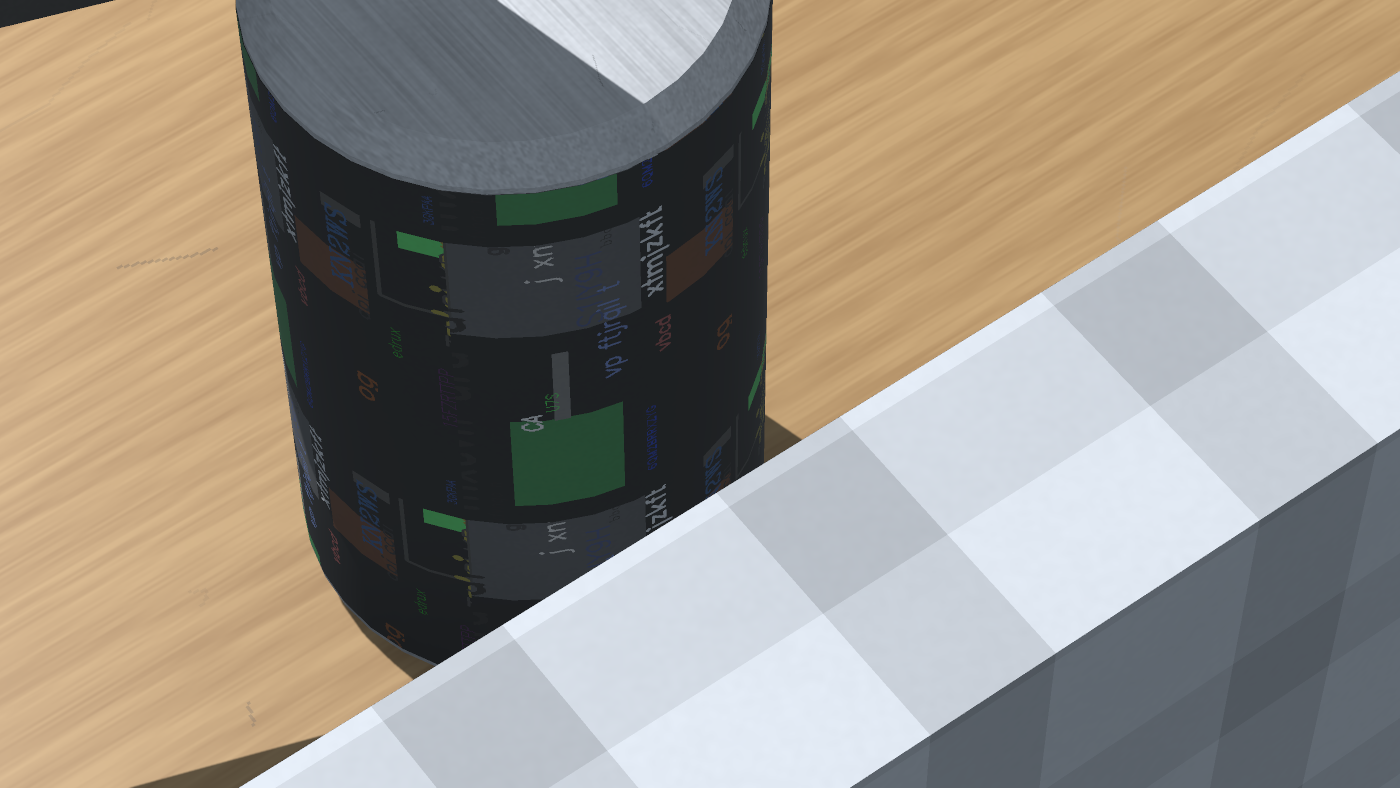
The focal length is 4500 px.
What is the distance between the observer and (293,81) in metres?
0.541

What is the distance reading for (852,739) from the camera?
0.250 m

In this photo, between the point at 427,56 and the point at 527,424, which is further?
the point at 527,424

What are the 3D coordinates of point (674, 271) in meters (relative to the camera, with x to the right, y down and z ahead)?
(-0.003, -0.015, 0.561)

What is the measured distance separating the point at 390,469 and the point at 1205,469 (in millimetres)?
339

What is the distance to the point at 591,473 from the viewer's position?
1.927 feet

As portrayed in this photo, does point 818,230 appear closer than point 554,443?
No

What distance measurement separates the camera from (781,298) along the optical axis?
67.1 centimetres

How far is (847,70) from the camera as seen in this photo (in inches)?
27.38

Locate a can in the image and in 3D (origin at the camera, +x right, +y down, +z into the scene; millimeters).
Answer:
(510, 284), at (-23, -13, 550)

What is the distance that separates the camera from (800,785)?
248mm

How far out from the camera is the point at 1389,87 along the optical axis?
0.276m

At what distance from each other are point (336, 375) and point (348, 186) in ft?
0.151

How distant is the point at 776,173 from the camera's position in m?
0.684

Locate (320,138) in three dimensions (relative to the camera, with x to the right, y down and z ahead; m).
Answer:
(-0.045, -0.031, 0.539)

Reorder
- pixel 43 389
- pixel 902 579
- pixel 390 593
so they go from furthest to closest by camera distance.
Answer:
pixel 43 389
pixel 390 593
pixel 902 579

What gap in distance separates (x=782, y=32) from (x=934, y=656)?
1.484 ft

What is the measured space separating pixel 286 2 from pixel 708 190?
5.6cm
